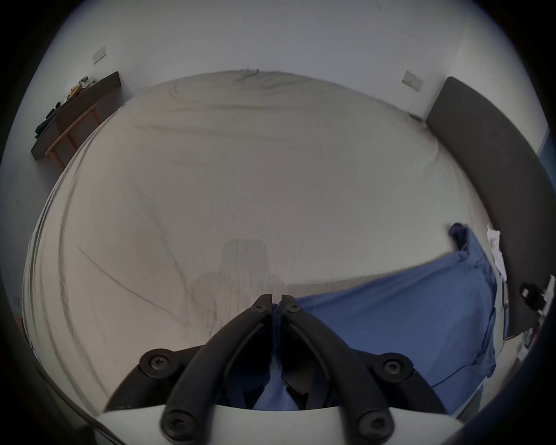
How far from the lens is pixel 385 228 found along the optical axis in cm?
23.3

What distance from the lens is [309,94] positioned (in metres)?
0.51

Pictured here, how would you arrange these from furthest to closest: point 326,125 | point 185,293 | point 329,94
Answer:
1. point 329,94
2. point 326,125
3. point 185,293

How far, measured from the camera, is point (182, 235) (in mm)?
191

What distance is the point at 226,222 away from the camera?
207mm

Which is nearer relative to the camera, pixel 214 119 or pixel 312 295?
pixel 312 295

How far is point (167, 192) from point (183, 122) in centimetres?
24.4

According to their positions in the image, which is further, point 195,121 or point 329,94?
point 329,94

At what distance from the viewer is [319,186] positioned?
0.26 meters

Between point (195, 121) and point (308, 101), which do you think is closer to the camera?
point (195, 121)

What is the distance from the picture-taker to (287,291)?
6.91 inches

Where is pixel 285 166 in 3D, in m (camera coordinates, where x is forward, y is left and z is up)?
(0.269, -0.013, 0.097)

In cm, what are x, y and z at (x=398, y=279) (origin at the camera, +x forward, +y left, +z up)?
(19.2, -17.8, -8.3)

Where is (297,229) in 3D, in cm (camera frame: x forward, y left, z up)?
(21.4, -2.5, -0.9)

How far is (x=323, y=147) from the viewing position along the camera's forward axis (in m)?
0.31

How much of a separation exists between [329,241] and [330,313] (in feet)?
0.30

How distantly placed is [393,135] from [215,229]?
63.4 cm

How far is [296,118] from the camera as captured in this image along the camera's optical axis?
14.45 inches

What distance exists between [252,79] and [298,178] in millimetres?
668

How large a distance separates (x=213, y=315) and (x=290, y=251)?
0.12m

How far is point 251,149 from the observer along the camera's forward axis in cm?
28.3

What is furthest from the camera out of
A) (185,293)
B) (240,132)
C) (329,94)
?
(329,94)

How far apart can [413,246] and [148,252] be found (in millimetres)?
410
